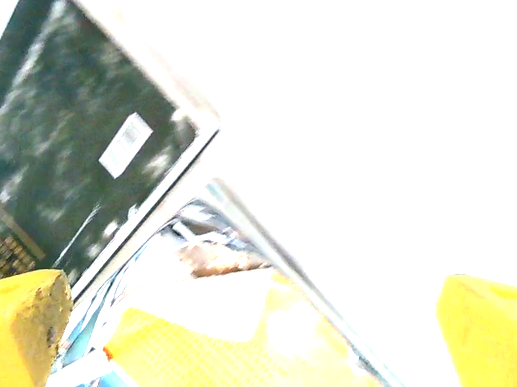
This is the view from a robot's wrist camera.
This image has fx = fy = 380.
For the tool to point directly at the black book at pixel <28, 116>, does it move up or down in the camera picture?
up

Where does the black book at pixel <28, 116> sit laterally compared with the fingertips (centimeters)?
9.4 left

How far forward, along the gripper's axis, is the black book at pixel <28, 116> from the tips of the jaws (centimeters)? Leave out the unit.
7.8

